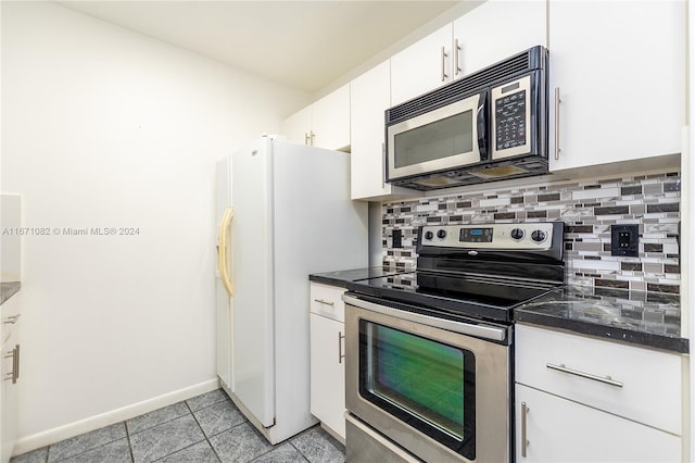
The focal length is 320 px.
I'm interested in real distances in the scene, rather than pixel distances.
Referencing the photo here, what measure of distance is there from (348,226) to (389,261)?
40 cm

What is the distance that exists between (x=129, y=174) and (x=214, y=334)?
1.23 meters

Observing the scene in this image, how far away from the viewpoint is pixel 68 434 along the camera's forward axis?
71.0 inches

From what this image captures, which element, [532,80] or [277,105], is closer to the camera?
[532,80]

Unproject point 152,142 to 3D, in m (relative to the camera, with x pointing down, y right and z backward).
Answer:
(-0.58, -1.28, -2.12)

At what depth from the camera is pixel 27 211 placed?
5.66 feet

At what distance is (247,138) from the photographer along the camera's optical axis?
101 inches

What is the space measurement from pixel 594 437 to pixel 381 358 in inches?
30.1

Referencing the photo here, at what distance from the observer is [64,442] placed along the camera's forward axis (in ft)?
5.79

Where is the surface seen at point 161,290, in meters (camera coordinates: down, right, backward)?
(0.39, -1.24, -2.14)

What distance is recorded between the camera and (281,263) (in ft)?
5.74

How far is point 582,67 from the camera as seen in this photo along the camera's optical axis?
1115 millimetres

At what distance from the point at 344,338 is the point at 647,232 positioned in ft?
4.31

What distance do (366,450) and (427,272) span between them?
3.02 ft

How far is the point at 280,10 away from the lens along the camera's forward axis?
187 cm

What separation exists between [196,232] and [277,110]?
1.22m

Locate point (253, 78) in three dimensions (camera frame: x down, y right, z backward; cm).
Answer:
(-123, -76, -260)

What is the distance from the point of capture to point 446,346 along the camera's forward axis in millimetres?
1142

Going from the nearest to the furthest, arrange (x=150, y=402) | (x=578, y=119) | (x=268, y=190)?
1. (x=578, y=119)
2. (x=268, y=190)
3. (x=150, y=402)

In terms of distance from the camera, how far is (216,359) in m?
2.34

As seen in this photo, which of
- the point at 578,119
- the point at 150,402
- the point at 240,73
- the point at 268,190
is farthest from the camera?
the point at 240,73

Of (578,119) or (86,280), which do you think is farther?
(86,280)
